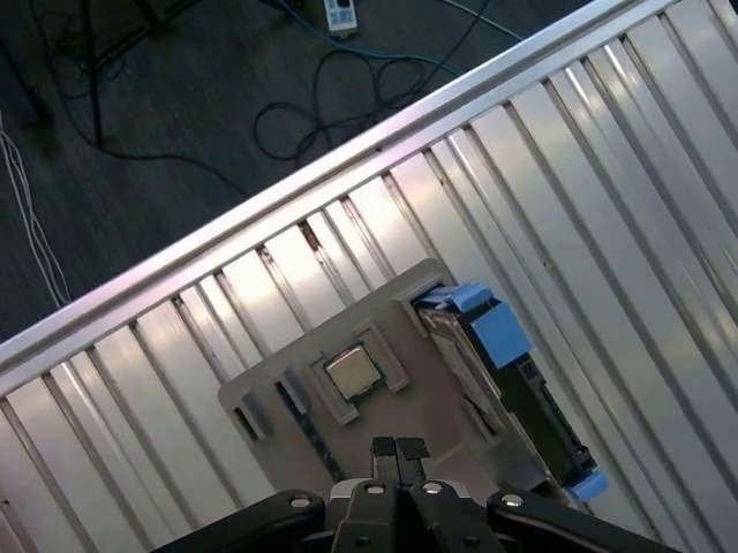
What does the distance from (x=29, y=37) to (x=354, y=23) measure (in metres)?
0.87

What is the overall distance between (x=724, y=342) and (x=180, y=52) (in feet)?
4.41

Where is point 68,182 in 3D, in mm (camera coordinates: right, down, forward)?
(-796, -269, 1205)

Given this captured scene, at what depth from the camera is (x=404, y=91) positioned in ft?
4.07

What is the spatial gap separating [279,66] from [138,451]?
112.9cm

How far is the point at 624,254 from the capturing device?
386 millimetres

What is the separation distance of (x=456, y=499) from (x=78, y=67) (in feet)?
4.91

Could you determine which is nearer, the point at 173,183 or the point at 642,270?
the point at 642,270

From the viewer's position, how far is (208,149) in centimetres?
121.8

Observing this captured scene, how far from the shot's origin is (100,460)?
36.4cm

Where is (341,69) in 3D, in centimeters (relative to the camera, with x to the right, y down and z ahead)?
(-6.8, -58.1, 123.6)

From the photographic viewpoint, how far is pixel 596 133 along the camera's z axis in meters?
0.39

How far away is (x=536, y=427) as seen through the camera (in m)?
0.22

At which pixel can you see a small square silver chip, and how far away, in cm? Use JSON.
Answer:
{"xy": [352, 371], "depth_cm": 35.2}

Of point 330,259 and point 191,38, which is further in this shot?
point 191,38

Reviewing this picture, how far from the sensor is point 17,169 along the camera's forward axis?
1203 millimetres

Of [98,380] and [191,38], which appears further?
[191,38]

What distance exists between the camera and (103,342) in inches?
14.42
